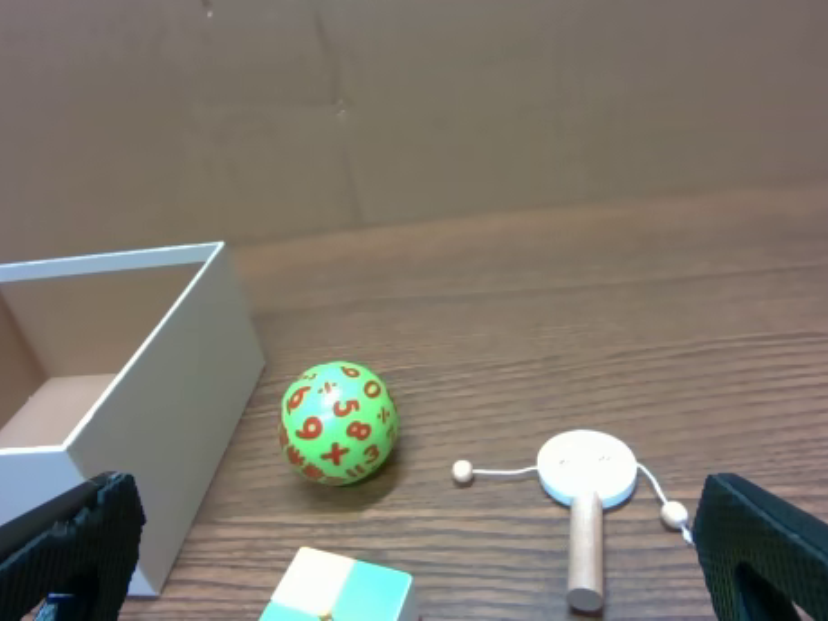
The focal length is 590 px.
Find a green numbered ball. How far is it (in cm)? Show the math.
Pixel: (340, 414)
Edge pixels: (338, 361), (338, 484)
Apparent span = 484 - 361 = 123 px
Physical span ≈ 6.3 cm
Depth = focal length * physical span / apparent span = 590 * 6.3 / 123 = 30.2 cm
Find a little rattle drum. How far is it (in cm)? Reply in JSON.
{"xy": [585, 466], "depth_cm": 30.4}
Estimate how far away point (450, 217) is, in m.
0.622
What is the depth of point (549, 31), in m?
0.525
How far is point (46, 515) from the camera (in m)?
0.076
